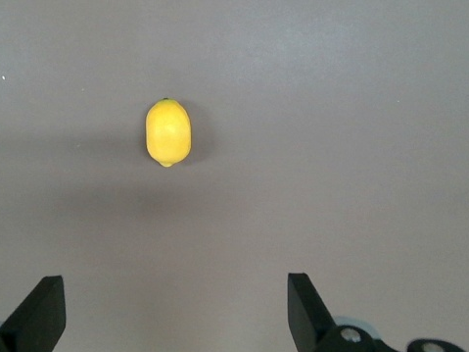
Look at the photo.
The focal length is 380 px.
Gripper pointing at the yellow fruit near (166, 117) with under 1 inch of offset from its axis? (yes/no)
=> No
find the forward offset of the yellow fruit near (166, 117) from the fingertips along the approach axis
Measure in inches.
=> 12.9 inches
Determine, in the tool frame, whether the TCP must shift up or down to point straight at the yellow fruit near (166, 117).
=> Up
